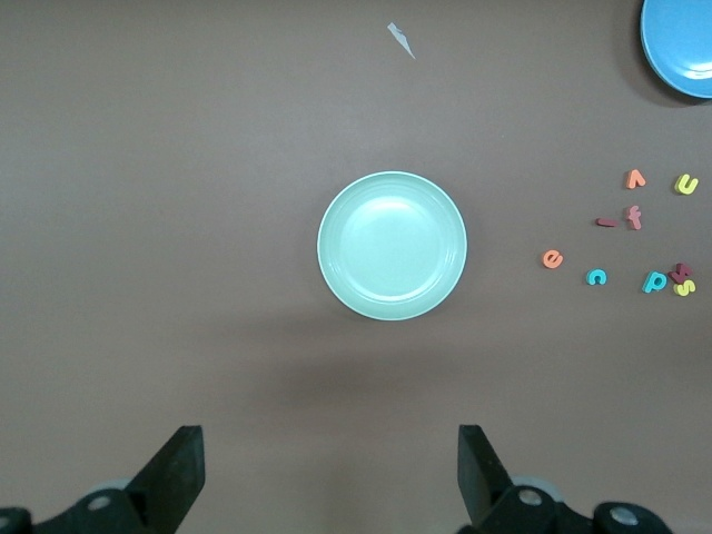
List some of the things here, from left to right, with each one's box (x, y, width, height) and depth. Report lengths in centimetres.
mint green plate: [317, 171, 150, 149]; 59.0 cm
colorful foam letter: [542, 249, 22, 20]; 59.7 cm
colorful foam letter: [586, 268, 21, 18]; 60.3 cm
colorful foam letter: [626, 169, 20, 20]; 58.3 cm
colorful foam letter: [626, 206, 16, 24]; 59.0 cm
colorful foam letter: [642, 270, 26, 24]; 60.4 cm
colorful foam letter: [669, 263, 23, 22]; 60.1 cm
colorful foam letter: [673, 279, 23, 18]; 60.5 cm
colorful foam letter: [674, 174, 25, 21]; 58.6 cm

